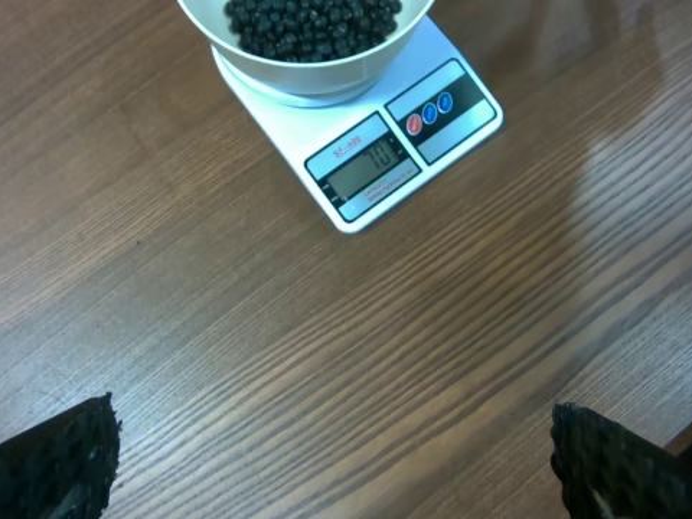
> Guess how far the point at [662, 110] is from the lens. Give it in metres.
Maybe 0.362 m.
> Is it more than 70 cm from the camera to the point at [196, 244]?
No
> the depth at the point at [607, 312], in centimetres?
Somewhere near 33.5 cm.
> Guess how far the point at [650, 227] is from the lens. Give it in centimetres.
34.6 cm, roughly.
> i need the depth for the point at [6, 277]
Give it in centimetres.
Approximately 33.6 cm.
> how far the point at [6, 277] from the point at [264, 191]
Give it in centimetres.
My estimate is 19.6 cm.
